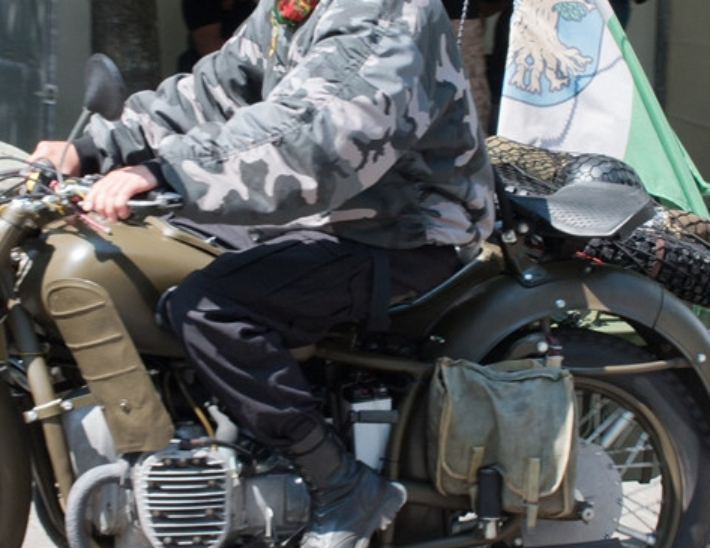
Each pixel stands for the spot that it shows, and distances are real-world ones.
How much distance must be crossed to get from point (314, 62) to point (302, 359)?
671 mm

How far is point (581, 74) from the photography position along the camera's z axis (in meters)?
5.38

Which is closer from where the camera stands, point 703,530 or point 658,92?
point 703,530

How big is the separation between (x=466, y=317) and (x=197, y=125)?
30.4 inches

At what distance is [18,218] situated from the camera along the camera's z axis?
3.77 m

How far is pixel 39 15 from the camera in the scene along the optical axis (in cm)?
737

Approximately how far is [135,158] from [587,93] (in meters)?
1.86

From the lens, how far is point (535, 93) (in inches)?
214

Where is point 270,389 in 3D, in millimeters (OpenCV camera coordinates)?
(-177, 242, 3923)

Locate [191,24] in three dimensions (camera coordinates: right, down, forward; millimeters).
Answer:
(-829, -1262, 9350)

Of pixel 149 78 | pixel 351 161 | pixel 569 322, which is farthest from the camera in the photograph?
pixel 149 78

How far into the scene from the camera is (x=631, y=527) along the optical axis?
4477 millimetres

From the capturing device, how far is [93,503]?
3.92m

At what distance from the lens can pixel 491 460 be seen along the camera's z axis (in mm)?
4199

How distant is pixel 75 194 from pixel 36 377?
17.2 inches

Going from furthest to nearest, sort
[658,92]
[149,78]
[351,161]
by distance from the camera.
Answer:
[658,92] → [149,78] → [351,161]

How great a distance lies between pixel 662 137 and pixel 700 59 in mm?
5720

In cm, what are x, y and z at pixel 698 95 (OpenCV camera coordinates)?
(200, -104, 1087)

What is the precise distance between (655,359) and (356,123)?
111 centimetres

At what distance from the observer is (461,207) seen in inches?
163

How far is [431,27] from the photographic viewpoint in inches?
156

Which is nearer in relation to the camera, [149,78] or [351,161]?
[351,161]
